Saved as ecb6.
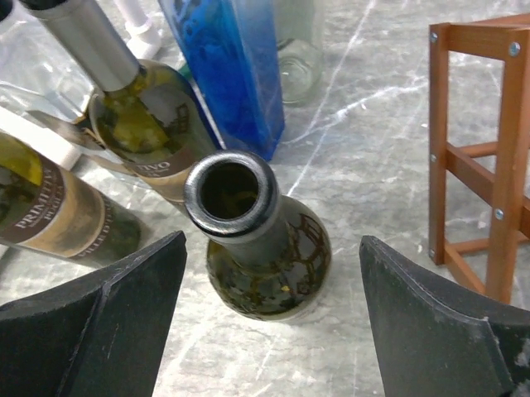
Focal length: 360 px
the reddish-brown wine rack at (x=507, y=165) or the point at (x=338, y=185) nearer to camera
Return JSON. {"value": "reddish-brown wine rack at (x=507, y=165)"}
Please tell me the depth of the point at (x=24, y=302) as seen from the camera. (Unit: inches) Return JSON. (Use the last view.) {"value_in": 3.1}
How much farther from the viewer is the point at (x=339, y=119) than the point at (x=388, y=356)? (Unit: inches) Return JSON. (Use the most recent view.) {"value_in": 13.2}
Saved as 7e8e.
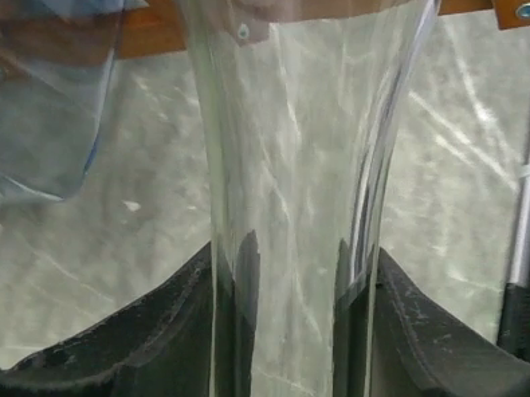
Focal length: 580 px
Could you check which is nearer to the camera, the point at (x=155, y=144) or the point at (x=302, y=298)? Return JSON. {"value": "point at (x=302, y=298)"}
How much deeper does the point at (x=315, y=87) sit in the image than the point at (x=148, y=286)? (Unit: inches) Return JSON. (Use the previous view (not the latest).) {"value_in": 13.8}
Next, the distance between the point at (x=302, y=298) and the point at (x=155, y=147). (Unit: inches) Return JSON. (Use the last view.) {"value_in": 7.1}
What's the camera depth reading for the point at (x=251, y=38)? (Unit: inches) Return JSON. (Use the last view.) {"value_in": 4.6}
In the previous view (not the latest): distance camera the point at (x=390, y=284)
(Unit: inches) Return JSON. {"value_in": 4.1}
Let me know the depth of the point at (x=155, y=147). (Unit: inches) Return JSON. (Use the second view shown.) {"value_in": 11.1}
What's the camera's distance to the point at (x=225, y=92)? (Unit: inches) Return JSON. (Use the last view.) {"value_in": 4.6}
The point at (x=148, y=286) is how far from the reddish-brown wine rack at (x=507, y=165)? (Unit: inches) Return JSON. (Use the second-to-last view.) {"value_in": 8.6}
